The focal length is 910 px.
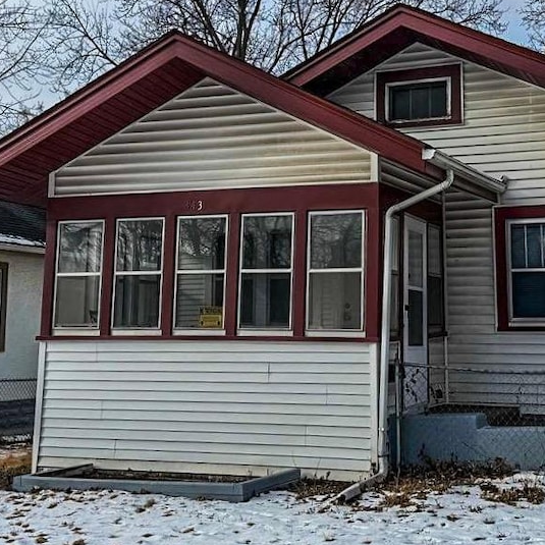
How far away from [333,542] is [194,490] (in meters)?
2.62

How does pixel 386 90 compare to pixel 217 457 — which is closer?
pixel 217 457

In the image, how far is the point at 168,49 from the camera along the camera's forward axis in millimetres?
10070

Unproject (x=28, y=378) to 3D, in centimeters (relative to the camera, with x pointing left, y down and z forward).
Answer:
(446, 192, 1727)

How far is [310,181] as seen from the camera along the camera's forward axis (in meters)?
10.00

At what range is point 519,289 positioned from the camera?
11811 millimetres

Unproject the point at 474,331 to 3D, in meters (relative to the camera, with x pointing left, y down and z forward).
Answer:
(-2.67, 0.78, 12.01)

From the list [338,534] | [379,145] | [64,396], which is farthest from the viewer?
[64,396]

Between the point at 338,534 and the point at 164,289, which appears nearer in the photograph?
the point at 338,534

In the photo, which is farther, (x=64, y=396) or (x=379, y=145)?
(x=64, y=396)

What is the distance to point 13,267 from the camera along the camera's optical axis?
686 inches

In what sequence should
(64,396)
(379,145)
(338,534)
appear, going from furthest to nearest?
(64,396) > (379,145) > (338,534)

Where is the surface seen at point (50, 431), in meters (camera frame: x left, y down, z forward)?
(2.59, 1.85, 11.08)

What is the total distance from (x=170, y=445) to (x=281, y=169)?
10.9 feet

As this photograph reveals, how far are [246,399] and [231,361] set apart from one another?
0.45m

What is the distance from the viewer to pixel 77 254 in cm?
1124

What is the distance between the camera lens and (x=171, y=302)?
10.6 meters

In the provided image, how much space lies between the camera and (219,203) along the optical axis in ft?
34.3

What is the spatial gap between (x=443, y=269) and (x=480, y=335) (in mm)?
998

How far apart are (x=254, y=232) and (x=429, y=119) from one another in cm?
366

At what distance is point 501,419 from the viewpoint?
36.1 ft

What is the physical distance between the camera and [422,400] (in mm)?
11150

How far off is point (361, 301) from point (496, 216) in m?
3.12
